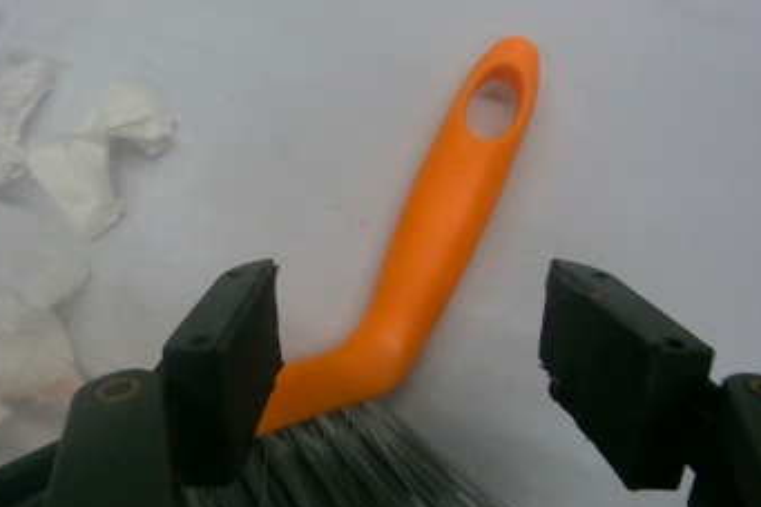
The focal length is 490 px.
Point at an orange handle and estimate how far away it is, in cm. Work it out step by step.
Location: (349, 374)
Endpoints: (316, 417), (539, 64)
Size in the image = √((539 - 316)² + (417 - 64)²) = 418 px
Physical size ≈ 11.9 cm
Distance = focal length · physical size / size in the image = 490 · 11.9 / 418 = 13.9 cm
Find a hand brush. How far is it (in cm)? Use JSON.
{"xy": [342, 474], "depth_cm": 13.1}
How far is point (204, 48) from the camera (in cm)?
16.3
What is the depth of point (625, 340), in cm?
7.4
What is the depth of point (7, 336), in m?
0.132
